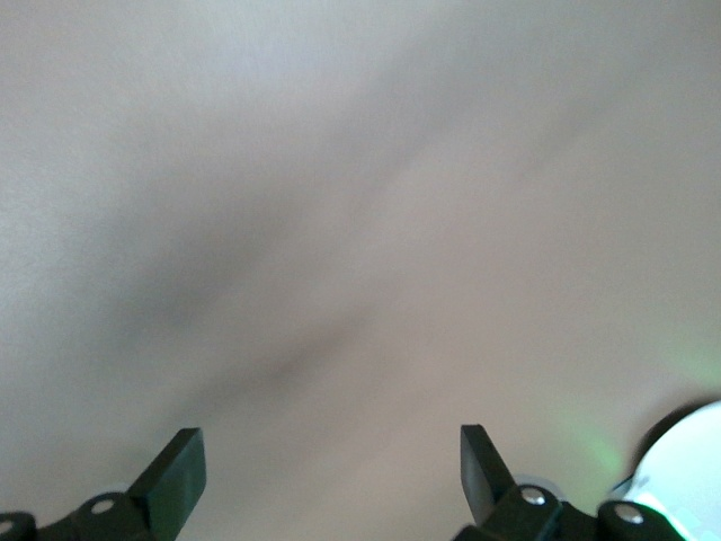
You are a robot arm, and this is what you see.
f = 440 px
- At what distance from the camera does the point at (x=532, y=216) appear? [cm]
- Maybe 30.6 cm.
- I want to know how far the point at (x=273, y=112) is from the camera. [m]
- About 0.241 m from the camera.
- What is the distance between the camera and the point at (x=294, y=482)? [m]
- That's 0.363 m.
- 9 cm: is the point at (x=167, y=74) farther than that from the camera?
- Yes
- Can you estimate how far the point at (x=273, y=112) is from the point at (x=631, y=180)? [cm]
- ~25.5 cm
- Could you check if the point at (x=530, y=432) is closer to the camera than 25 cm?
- No
